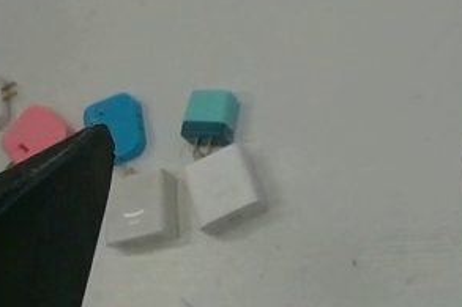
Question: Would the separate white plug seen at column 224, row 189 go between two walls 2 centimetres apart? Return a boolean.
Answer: false

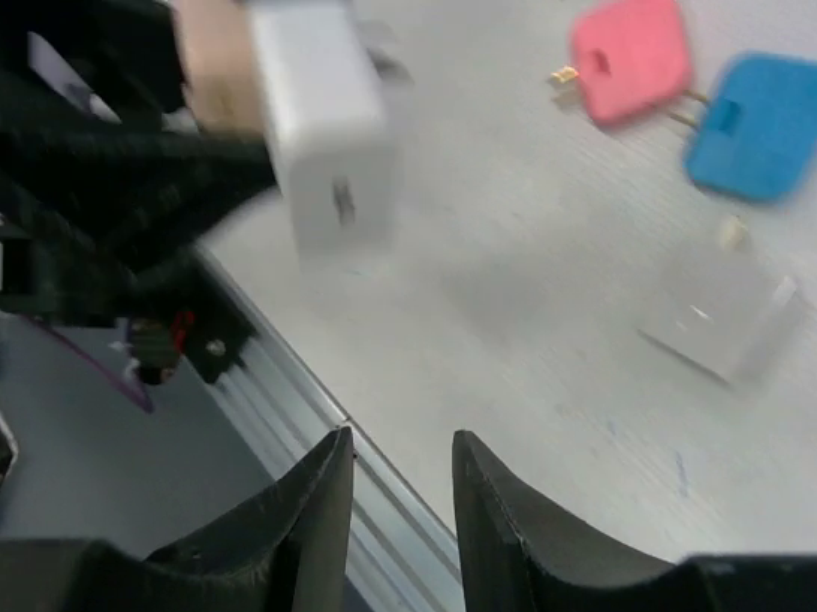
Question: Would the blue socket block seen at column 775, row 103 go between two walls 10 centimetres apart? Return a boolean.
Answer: true

